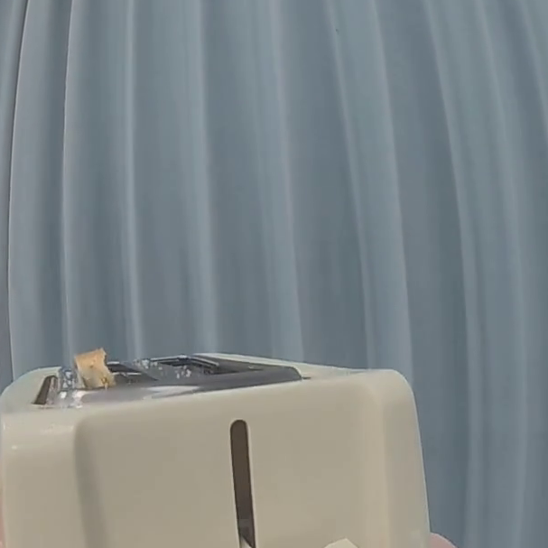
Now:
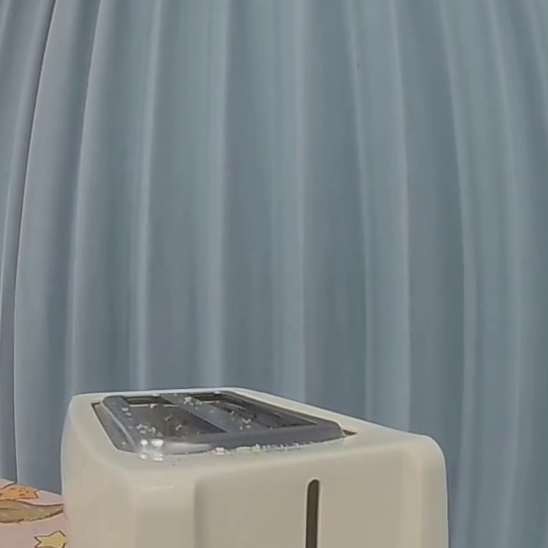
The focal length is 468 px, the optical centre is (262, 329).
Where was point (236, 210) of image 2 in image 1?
[222, 187]
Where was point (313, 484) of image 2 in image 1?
[238, 424]
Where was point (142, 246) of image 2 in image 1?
[130, 231]
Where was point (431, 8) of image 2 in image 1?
out of view
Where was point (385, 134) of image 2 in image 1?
[368, 97]
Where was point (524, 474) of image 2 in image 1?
[536, 438]
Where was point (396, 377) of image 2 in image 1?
[397, 344]
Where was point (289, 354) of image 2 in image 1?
[285, 327]
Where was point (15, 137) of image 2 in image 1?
out of view
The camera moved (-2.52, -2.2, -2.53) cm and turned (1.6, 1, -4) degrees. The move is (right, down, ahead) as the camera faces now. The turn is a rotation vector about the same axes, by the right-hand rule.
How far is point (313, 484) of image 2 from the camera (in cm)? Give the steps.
In image 1: (238, 424)
Lens distortion: small
With the camera's turn undone = (238, 424) rotated by (-1.6, -1, 4) degrees = (223, 436)
Disparity in x = 223 - 313 = -90 px
Pixels from centre = 223 - 262 = -39 px
Depth = (focal length * move right - pixels from centre * move ahead) / disparity = (468 * (-2.52) - (-39) * (-2.53)) / (-90) = (-1179.36 - 98.67) / (-90) = -1278.03 / (-90) = 14.2 cm
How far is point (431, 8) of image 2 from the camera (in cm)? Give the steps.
In image 1: out of view, so can't triangulate
Depth ≈ 83.5 cm
